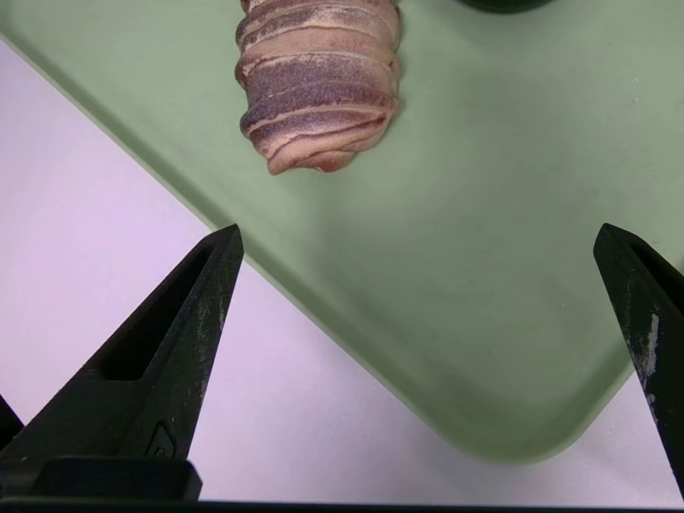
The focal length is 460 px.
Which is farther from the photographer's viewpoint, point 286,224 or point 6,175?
point 6,175

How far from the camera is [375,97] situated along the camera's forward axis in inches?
6.90

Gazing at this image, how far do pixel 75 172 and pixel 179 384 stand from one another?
0.729ft

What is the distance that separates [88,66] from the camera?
0.867 feet

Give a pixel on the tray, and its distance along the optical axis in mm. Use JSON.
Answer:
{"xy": [524, 214], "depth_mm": 184}

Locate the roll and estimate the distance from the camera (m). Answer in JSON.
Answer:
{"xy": [319, 79], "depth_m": 0.174}

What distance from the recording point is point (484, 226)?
0.616 ft

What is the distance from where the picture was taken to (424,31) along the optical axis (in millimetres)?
208

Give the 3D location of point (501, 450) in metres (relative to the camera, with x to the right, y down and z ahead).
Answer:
(0.062, 0.075, 0.172)

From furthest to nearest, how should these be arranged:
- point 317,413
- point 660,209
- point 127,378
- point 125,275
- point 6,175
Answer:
point 6,175, point 125,275, point 317,413, point 660,209, point 127,378

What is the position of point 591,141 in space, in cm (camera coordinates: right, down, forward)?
(10.1, -4.7, 18.0)

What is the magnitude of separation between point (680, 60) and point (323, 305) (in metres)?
0.18

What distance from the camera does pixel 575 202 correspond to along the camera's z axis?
0.18 meters

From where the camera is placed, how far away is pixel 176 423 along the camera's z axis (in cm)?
8.1

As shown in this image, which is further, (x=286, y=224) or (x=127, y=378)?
(x=286, y=224)

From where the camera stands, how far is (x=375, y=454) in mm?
190

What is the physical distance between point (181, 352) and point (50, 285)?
0.692ft

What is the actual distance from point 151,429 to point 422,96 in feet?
0.58

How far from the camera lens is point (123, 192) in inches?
9.76
